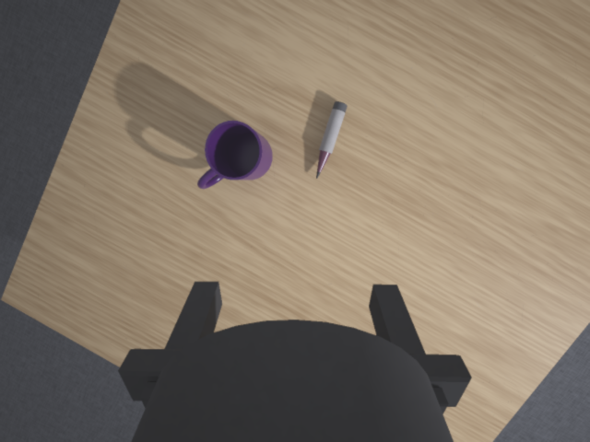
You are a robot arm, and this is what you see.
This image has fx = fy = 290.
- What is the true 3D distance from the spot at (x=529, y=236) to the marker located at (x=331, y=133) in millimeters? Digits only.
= 306
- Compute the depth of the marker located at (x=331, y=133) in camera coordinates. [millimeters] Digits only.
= 383
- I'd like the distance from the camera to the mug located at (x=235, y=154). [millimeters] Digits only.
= 411
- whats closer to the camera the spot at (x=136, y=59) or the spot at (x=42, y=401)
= spot at (x=136, y=59)
